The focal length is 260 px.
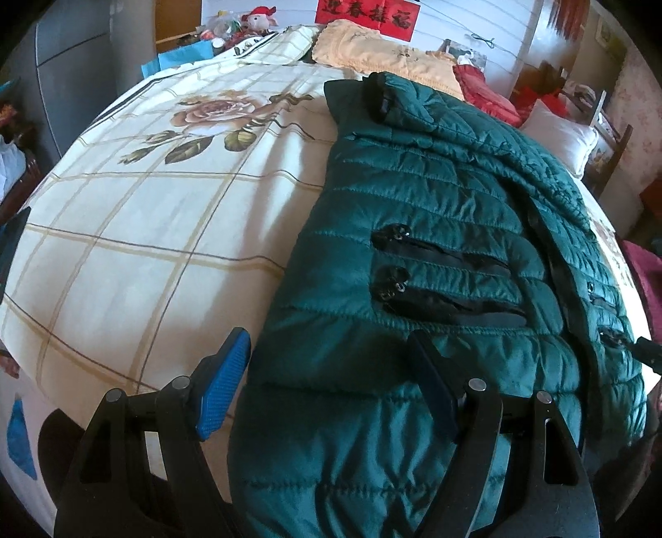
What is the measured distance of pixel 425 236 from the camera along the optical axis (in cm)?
16.6

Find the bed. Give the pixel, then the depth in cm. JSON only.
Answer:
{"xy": [136, 231], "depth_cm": 17.0}

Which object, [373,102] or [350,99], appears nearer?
[373,102]

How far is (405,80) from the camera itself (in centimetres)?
24.2

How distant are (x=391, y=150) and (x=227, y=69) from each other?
60.2 cm

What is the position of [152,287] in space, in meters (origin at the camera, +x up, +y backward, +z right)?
(-0.011, -0.146, -0.121)

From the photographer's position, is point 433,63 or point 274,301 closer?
point 274,301

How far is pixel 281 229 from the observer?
18.5 cm

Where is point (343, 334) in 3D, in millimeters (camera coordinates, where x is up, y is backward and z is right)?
(-30, -119, 8)

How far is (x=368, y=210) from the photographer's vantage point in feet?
0.568

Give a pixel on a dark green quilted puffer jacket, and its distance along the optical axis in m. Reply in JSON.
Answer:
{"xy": [435, 198], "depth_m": 0.193}

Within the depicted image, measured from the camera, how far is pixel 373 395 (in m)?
0.102

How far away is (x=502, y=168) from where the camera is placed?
235 mm

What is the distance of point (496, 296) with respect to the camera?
14.0cm

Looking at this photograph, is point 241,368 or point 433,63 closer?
point 241,368

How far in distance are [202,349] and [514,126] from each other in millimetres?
1329

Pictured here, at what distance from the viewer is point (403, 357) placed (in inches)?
4.47

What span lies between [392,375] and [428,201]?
5.57 inches

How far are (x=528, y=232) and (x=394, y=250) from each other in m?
0.154
